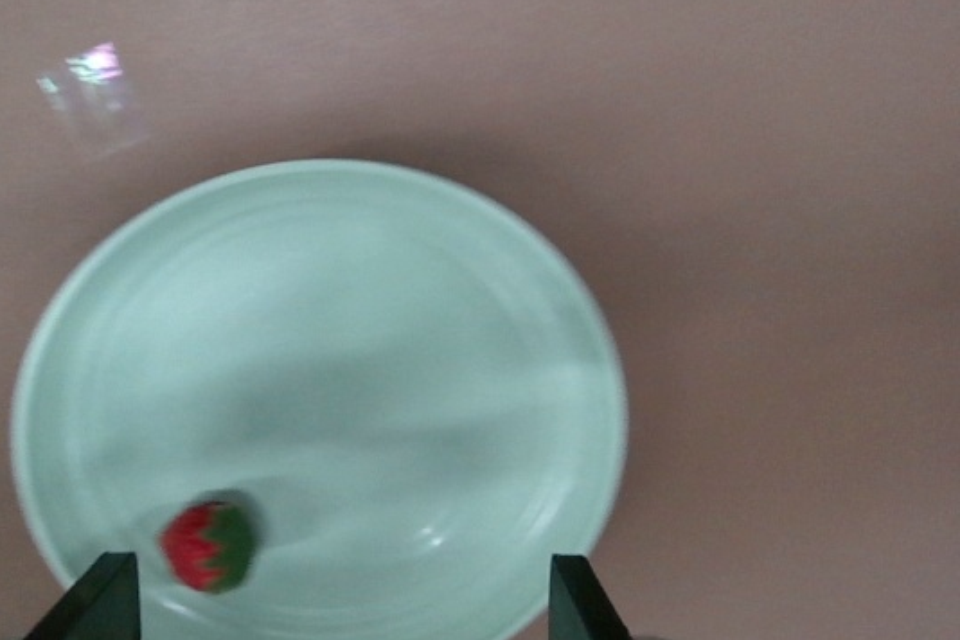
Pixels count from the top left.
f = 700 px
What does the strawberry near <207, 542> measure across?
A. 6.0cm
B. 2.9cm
B.
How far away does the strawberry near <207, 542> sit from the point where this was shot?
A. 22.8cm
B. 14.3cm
A.
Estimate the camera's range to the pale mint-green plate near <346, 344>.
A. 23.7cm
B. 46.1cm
A.
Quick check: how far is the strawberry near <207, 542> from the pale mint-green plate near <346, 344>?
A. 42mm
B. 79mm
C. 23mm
B.
